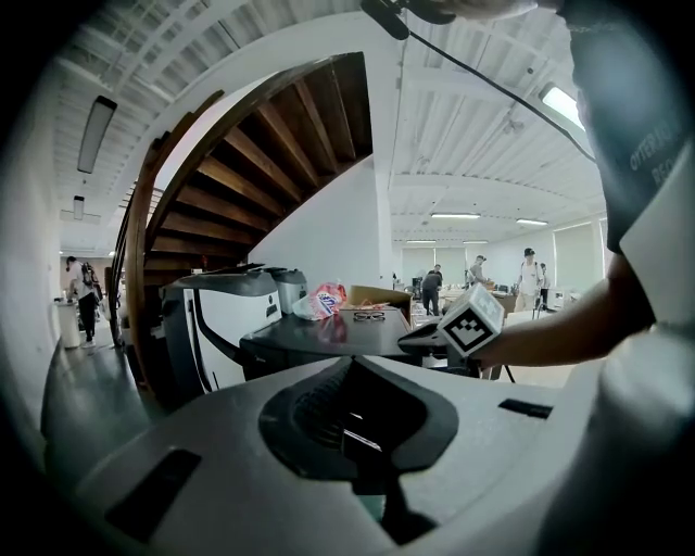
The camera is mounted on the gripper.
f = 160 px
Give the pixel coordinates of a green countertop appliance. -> I can't find the green countertop appliance in this picture.
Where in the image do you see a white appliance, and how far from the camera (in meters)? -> (x=217, y=314), 0.66 metres
